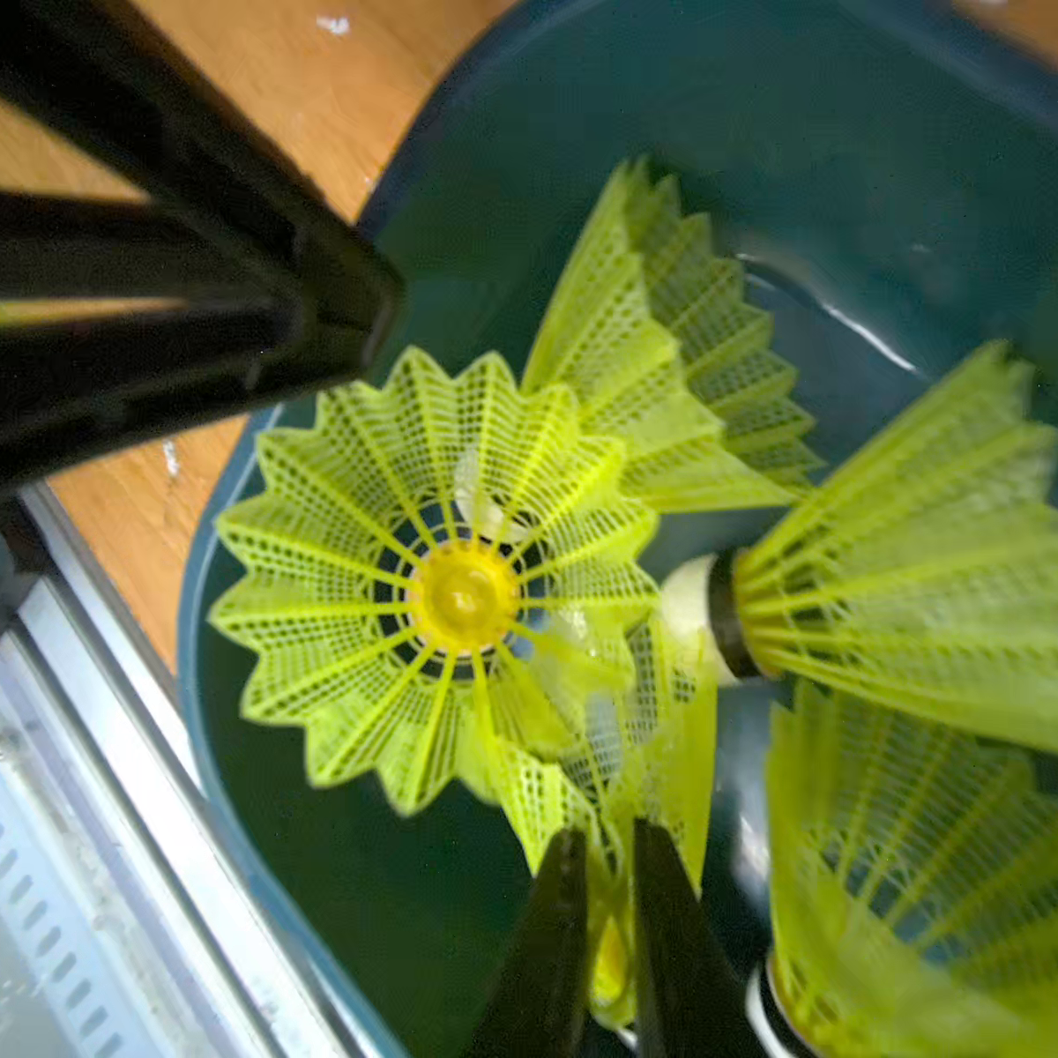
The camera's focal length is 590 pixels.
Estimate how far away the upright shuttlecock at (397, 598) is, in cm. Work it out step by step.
Physical size ~ 7.5 cm
Edges: (255, 670), (618, 488)
Size in pixels = sqrt((618 - 255)**2 + (670 - 488)**2) = 406 px
Depth = focal length * physical size / size in pixels = 590 * 7.5 / 406 = 10.9 cm
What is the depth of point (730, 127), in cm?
9.3
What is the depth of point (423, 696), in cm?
11.9
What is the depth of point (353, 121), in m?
0.168
